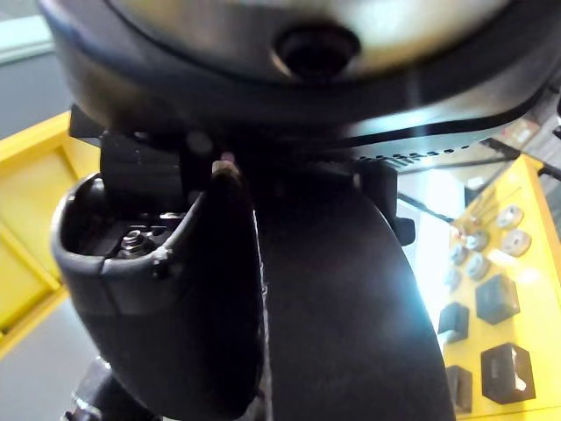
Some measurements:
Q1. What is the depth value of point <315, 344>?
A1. 6.1 cm from the camera.

